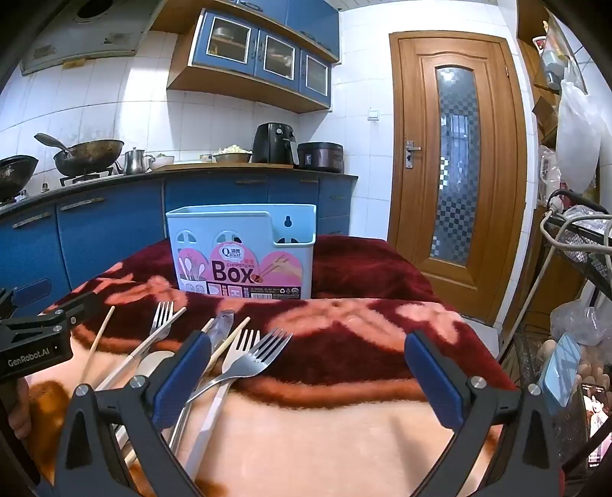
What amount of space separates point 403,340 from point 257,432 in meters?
0.15

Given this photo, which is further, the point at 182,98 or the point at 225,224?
the point at 182,98

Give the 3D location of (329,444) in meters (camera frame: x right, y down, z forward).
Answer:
(0.013, 0.104, 0.106)

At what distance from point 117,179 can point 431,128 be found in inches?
61.66

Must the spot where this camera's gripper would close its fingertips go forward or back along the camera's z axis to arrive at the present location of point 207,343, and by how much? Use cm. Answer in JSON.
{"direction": "back", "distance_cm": 3.1}

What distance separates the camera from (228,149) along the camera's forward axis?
3.341ft

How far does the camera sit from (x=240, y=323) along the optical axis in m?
0.22

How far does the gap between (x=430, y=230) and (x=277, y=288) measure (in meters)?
1.33

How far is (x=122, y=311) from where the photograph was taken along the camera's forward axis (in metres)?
0.22

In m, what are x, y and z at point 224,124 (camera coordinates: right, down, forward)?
(-0.508, -0.865, 1.192)

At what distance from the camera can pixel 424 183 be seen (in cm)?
124.8

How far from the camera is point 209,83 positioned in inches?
35.48

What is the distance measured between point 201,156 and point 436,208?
1.42 m

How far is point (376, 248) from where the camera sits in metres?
0.48

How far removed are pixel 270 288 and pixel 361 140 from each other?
149.4cm

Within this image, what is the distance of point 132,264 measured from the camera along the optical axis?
36.6cm

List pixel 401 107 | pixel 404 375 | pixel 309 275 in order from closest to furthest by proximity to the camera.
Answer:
pixel 404 375 → pixel 309 275 → pixel 401 107

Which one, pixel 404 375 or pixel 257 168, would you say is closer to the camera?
pixel 404 375

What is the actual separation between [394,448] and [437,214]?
4.713ft

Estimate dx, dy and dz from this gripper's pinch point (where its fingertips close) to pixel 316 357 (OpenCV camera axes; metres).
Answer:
(0.006, 0.039, 0.053)

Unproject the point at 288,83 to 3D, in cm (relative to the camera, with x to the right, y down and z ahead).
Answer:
(-11.1, -108.4, 108.7)

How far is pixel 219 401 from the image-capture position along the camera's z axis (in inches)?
5.18

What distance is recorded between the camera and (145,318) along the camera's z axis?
21.1cm

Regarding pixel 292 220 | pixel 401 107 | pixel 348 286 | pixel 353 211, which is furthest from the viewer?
pixel 353 211

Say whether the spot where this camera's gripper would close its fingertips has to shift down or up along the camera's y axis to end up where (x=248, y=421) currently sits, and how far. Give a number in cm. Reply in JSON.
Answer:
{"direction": "down", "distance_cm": 6.1}

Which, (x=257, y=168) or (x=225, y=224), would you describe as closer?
(x=225, y=224)

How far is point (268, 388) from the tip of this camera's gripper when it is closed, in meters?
0.06
